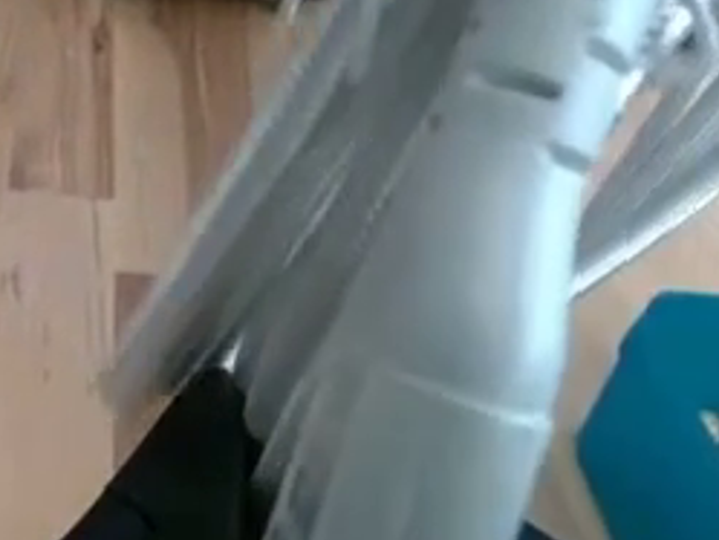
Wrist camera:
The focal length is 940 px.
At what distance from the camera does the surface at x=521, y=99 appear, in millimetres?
71 mm.
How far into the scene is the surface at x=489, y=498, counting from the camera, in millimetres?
66 mm.
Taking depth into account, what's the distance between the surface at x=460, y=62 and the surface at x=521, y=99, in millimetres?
6 mm.
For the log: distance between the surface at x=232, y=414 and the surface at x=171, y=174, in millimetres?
311 mm.
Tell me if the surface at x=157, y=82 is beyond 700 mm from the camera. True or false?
False.
